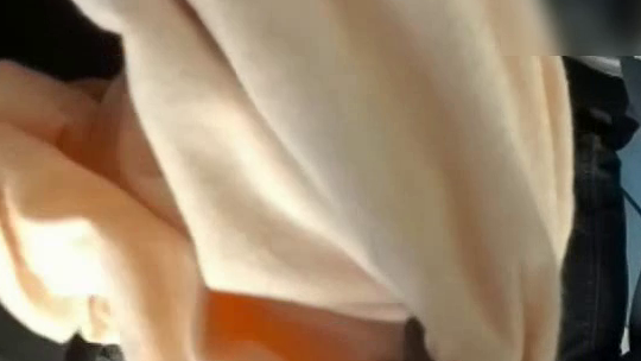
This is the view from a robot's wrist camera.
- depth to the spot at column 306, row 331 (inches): 6
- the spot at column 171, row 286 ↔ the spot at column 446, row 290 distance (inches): 2
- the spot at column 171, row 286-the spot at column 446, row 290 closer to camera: spot at column 446, row 290
